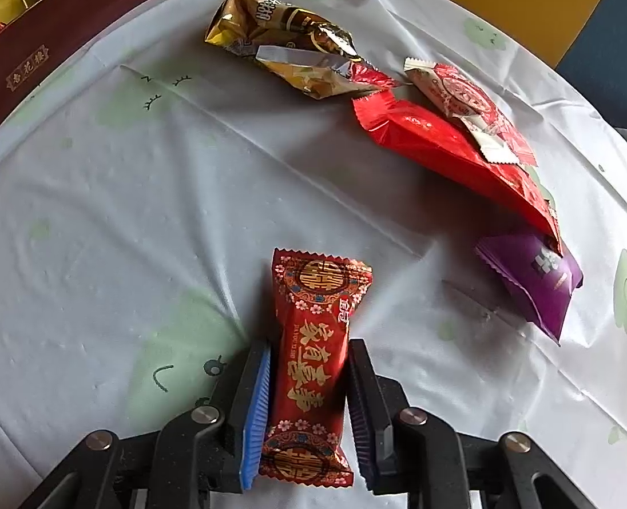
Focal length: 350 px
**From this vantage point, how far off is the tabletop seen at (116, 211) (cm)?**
13.0 cm

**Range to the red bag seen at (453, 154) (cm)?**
13.7 cm

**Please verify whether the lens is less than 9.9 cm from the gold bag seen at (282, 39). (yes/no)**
no

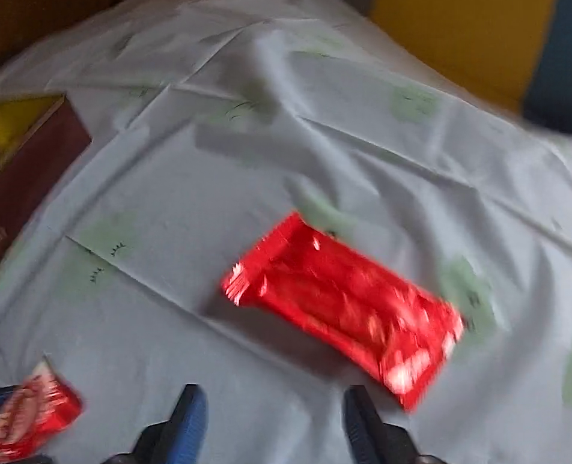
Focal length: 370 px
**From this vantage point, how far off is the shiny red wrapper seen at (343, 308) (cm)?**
17.5 cm

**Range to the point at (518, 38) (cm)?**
57.7 cm

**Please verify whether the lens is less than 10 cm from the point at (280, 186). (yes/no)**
no

